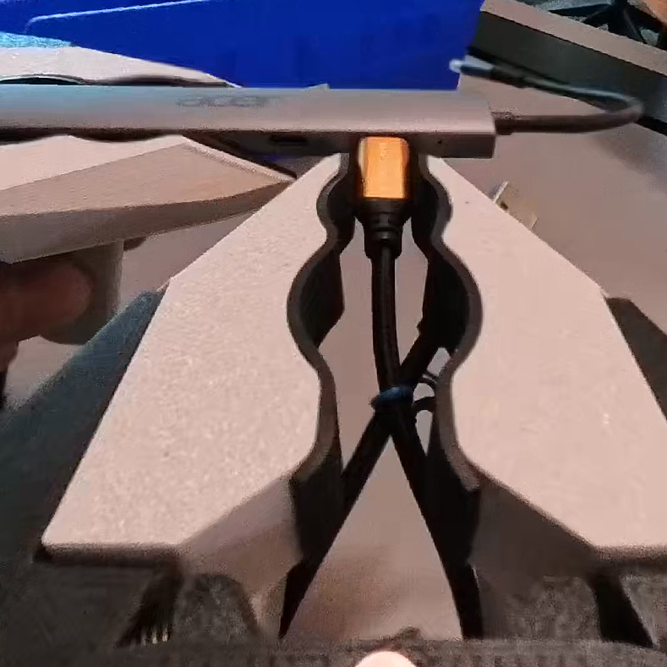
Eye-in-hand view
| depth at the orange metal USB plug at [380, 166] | 5.4in. |
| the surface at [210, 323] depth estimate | 3.6in. |
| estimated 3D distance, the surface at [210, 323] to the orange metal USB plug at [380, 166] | 2.5in. |
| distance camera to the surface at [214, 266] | 3.9in. |
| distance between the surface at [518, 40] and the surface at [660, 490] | 23.4in. |
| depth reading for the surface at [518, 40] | 22.5in. |
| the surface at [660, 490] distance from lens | 2.8in. |
